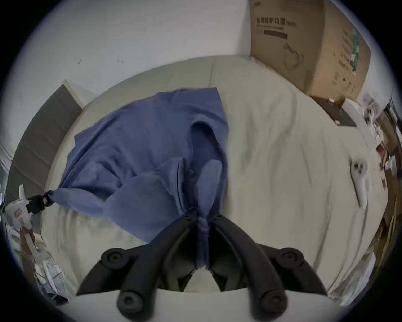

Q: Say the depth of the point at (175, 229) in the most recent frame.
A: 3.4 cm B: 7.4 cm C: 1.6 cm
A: B
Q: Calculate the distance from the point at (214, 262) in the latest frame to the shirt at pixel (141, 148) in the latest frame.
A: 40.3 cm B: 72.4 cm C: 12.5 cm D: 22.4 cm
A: D
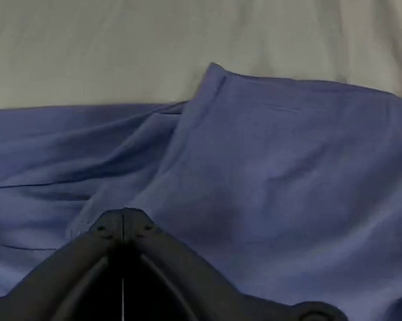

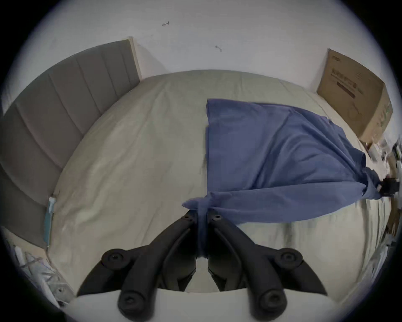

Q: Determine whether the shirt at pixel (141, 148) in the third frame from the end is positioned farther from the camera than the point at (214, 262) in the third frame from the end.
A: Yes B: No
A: A
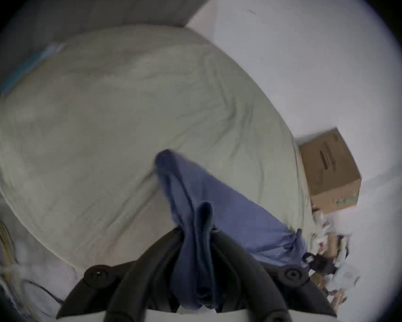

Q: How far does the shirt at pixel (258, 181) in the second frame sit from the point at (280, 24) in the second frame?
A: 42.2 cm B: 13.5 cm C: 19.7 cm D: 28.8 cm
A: B
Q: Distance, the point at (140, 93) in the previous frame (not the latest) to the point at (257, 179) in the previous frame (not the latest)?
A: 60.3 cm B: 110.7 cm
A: A
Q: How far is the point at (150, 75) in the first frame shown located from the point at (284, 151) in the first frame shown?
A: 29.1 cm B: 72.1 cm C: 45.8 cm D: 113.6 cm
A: B
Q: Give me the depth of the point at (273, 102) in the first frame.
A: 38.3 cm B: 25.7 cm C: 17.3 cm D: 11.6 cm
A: B
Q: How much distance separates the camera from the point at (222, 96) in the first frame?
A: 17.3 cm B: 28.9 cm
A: B
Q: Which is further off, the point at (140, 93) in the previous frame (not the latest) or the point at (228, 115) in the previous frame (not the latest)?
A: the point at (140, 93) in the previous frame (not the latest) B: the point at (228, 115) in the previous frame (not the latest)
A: A
